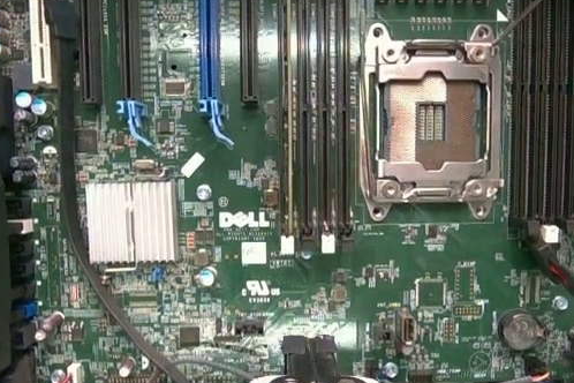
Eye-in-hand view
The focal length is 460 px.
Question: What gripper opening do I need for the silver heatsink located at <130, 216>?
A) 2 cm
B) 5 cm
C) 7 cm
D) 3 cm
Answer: B) 5 cm

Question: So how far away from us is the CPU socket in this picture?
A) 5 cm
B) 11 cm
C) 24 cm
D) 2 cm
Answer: C) 24 cm

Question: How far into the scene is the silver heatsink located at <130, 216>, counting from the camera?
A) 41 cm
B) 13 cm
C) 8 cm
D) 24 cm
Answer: D) 24 cm

